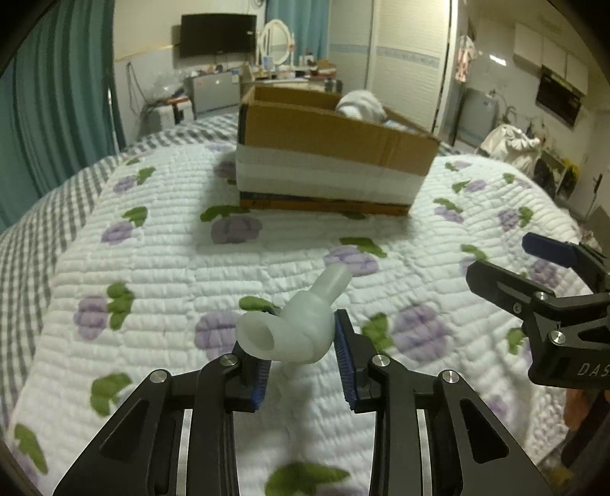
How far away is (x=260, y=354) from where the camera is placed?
0.071 metres

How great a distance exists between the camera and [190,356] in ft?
0.470

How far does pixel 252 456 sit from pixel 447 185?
17.25 inches

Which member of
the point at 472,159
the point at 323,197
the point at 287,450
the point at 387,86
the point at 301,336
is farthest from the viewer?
the point at 387,86

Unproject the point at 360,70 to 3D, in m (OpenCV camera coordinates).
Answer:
(0.630, -1.988, 1.882)

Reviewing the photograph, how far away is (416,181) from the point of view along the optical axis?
0.784 feet

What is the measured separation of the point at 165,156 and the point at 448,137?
3097mm

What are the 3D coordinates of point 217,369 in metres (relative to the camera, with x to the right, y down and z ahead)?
(-0.029, 0.039, 0.071)

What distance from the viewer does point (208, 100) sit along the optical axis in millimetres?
1342

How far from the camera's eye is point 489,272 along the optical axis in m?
0.089

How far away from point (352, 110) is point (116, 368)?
0.377m

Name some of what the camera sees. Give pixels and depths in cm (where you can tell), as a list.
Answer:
- soft white knotted tube (301, 324)
- cardboard box (324, 153): 19.8 cm

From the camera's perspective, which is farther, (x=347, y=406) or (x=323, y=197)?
(x=323, y=197)

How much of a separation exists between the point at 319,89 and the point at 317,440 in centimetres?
249.3

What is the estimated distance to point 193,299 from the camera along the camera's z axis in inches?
6.72

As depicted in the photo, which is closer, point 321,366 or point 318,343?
point 318,343

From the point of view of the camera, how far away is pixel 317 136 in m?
0.186

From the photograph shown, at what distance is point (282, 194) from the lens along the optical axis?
23.2 centimetres
